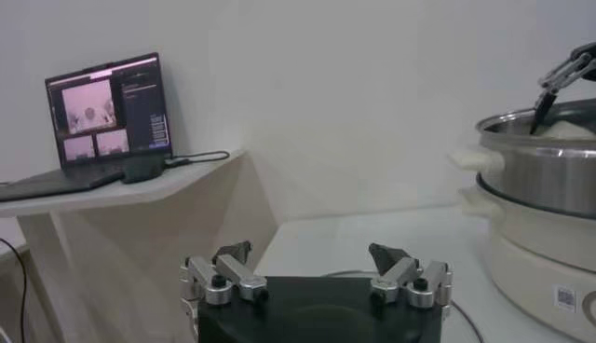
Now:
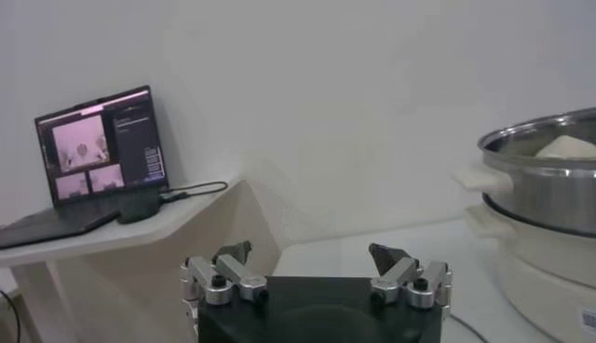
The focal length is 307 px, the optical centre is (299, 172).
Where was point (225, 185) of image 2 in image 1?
[227, 155]
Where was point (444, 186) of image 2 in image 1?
[443, 172]
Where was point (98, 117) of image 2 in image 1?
[106, 82]
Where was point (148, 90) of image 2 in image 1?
[157, 58]
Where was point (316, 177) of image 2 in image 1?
[317, 154]
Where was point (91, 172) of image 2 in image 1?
[98, 136]
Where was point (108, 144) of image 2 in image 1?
[115, 108]
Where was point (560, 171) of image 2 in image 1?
[552, 150]
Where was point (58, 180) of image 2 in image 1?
[65, 141]
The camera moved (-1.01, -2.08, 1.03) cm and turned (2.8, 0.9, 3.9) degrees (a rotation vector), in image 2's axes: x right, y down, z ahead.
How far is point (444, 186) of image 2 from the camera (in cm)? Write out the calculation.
In image 1: (443, 172)
Lens distortion: small
Without the rotation = (443, 172) rotated by (-2.8, -0.9, -3.9) degrees = (437, 177)
Parallax in y = 177 - 186 = -9 px, too small to triangulate
Estimated depth ≈ 68.6 cm
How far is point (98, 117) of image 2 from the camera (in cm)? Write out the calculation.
In image 1: (106, 82)
Lens distortion: small
Without the rotation = (106, 82) rotated by (-2.8, -0.9, -3.9) degrees = (96, 111)
Parallax in y = 111 - 117 = -6 px, too small to triangulate
Estimated depth ≈ 75.6 cm
